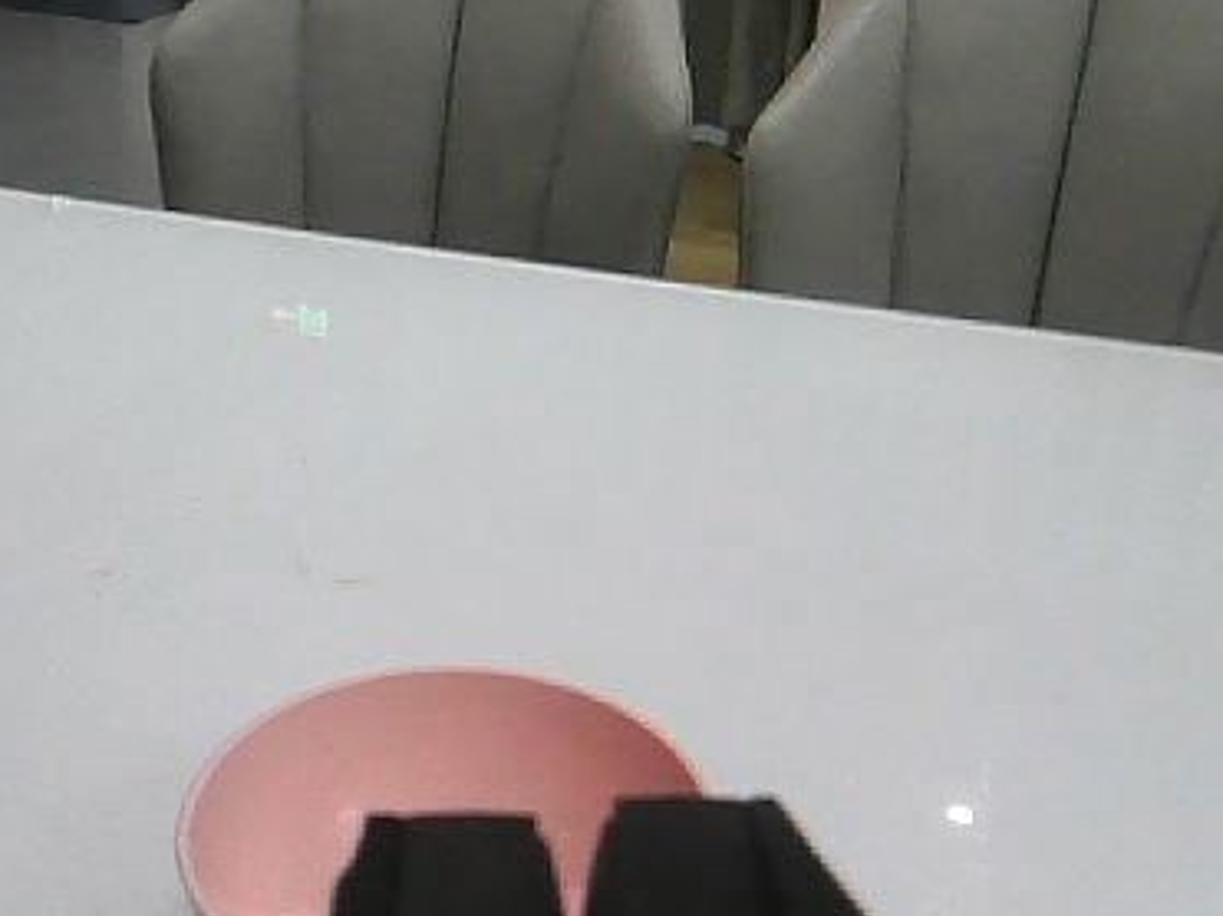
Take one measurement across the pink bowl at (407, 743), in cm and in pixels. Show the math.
Actual size: about 13.2 cm
Edges: (182, 873), (679, 756)
Size in the image = sqrt((679 - 182)^2 + (873 - 756)^2) = 511 px
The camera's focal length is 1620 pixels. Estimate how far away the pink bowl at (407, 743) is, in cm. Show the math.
Distance from the camera = focal length * actual size / size in the image = 1620 * 13.2 / 511 = 41.8 cm
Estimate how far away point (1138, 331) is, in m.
1.275
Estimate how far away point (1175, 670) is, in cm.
59.3
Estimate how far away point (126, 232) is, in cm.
98.1
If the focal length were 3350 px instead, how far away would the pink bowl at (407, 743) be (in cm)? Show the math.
Distance from the camera = focal length * actual size / size in the image = 3350 * 13.2 / 511 = 86.5 cm
